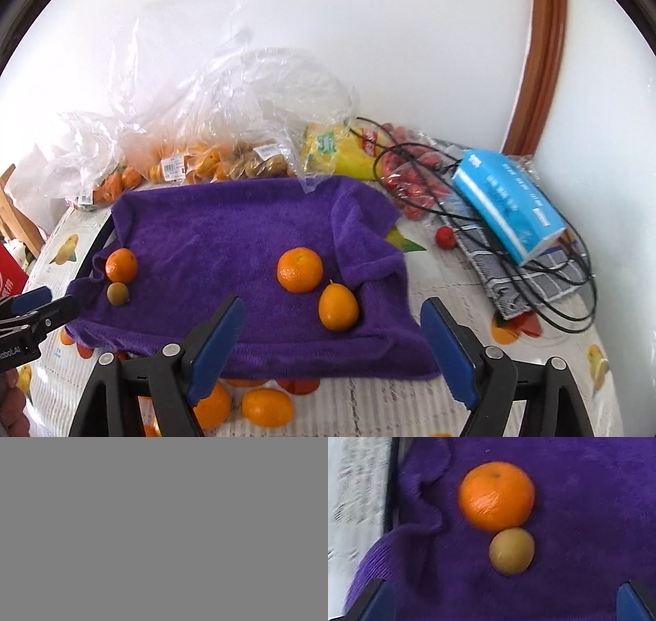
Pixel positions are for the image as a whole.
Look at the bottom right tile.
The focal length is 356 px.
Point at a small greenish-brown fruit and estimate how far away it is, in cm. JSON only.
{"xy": [511, 550], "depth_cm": 18.3}
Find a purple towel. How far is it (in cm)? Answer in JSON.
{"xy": [599, 460], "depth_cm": 26.3}
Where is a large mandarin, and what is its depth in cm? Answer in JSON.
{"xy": [496, 496], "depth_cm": 19.0}
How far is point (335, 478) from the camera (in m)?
0.217
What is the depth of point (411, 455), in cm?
21.9
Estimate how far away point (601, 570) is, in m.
0.207
